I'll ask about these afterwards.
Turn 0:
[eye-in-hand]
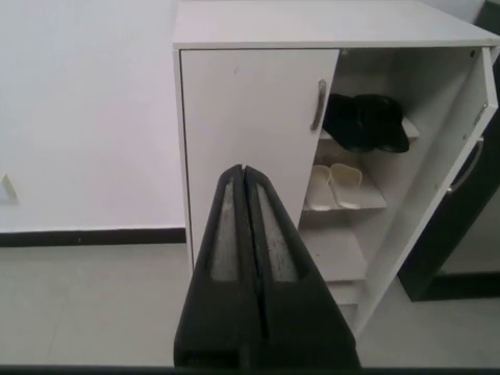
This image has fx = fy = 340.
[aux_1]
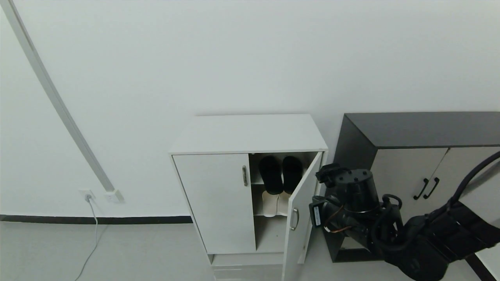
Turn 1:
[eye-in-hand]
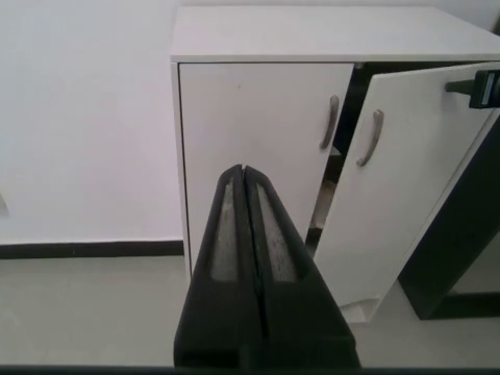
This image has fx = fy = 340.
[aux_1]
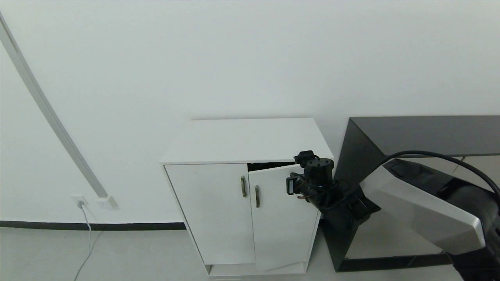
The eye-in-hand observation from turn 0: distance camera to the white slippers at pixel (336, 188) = 0.798 meters
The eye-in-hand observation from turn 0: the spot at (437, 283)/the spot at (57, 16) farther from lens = the spot at (437, 283)
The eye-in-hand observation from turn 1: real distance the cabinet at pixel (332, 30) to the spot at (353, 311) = 0.695 meters
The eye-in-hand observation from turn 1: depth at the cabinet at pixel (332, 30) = 0.495 meters
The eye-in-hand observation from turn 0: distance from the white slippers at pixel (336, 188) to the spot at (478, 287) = 0.541 meters
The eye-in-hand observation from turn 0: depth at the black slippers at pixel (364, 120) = 0.674 meters
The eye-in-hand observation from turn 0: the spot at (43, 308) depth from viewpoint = 0.839 meters
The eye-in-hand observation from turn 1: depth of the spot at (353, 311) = 0.903 meters
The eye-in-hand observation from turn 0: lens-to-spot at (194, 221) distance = 0.643 meters
